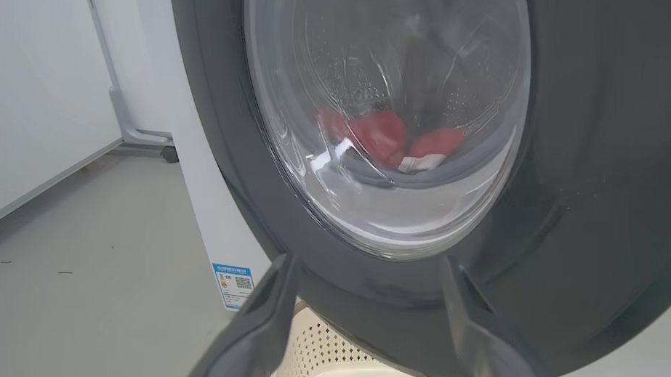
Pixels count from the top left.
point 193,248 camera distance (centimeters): 86.6
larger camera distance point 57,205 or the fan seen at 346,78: Not visible
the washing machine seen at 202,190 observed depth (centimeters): 52.9
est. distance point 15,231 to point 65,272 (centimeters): 28.3
